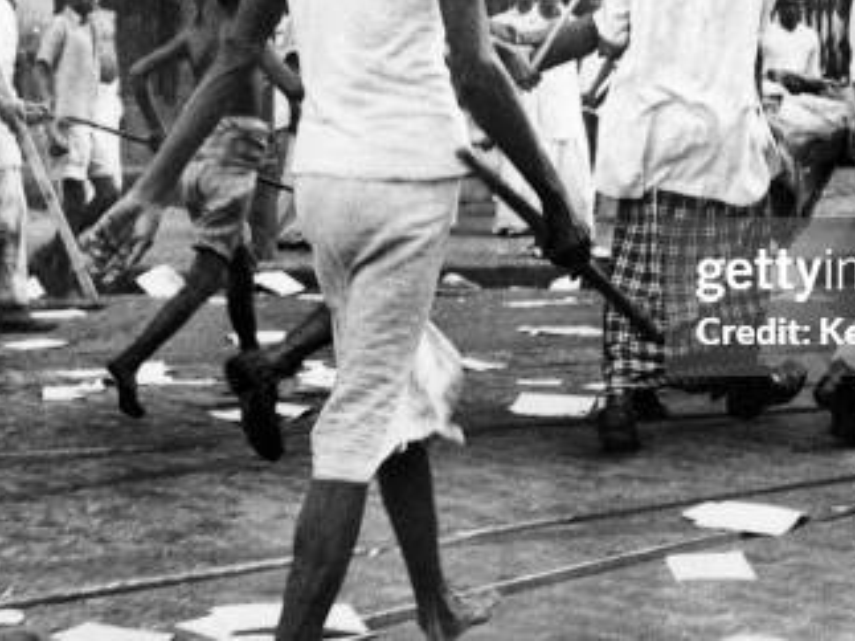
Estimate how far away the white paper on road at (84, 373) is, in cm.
797.3
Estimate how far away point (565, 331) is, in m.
9.375
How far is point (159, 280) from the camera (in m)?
10.945
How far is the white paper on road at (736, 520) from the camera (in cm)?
535.2
